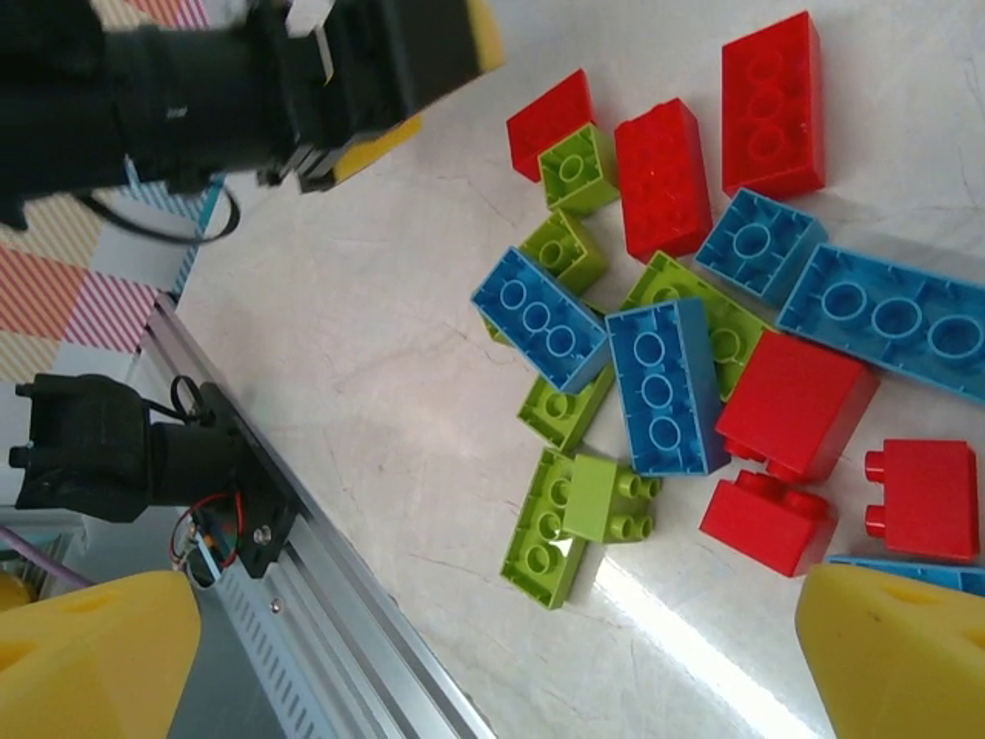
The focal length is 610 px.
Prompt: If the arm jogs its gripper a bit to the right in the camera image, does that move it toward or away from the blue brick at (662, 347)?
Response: toward

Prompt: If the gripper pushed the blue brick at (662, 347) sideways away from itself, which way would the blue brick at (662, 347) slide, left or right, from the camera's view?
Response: right

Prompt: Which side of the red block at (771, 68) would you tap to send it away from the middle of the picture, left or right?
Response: left

